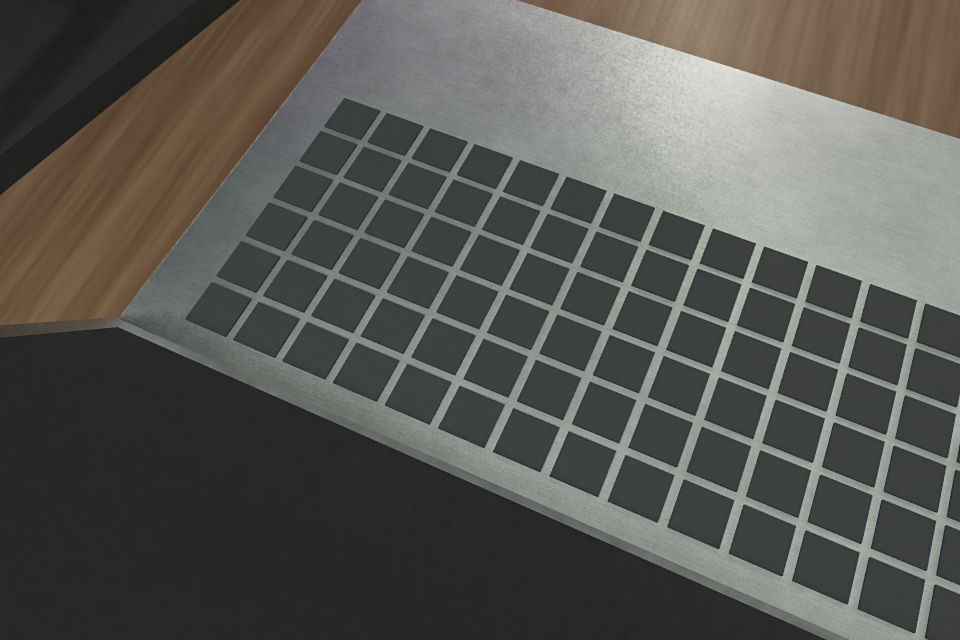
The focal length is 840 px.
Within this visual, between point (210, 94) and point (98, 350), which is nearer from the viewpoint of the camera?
point (98, 350)

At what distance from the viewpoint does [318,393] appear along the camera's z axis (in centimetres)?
27.1

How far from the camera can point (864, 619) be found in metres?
0.238

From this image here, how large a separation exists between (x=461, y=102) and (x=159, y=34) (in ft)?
0.433

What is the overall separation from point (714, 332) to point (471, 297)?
83 mm

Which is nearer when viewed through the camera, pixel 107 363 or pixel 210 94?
pixel 107 363

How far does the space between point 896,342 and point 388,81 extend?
213 millimetres

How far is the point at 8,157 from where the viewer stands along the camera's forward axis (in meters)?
0.319

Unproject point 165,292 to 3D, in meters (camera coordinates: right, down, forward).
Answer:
(-0.109, -0.010, 0.290)

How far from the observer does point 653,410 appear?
26.8 cm

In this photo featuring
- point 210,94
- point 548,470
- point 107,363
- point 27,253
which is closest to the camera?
point 107,363

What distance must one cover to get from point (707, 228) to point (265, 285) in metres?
0.159

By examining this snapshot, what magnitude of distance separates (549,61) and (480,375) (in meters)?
0.147

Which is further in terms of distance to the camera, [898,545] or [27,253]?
[27,253]

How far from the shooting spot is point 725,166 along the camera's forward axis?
1.047 feet

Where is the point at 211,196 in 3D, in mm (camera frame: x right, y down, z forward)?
(-100, -46, 313)

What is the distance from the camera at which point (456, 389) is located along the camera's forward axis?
272 millimetres

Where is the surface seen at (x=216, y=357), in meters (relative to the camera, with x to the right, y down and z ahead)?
(-0.087, 0.012, 0.277)

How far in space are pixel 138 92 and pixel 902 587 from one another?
335mm

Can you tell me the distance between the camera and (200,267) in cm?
29.5

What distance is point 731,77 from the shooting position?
342 mm

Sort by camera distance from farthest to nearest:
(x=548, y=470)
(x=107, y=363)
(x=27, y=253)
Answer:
(x=27, y=253)
(x=548, y=470)
(x=107, y=363)

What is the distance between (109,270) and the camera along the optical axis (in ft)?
1.011
